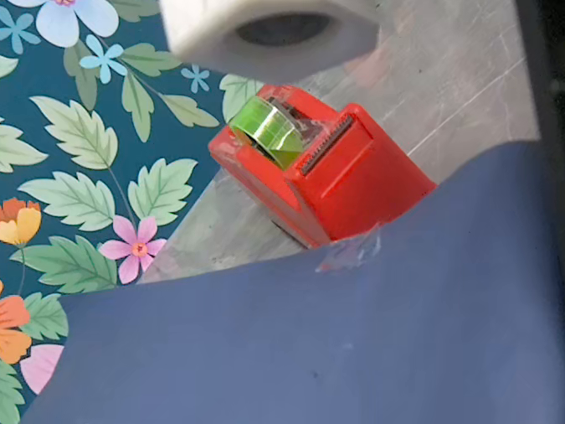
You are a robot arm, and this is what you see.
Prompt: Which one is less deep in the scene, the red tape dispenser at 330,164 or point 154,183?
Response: The red tape dispenser at 330,164

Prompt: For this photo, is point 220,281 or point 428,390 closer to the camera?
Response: Point 428,390

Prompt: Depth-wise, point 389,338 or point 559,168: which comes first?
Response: Point 559,168

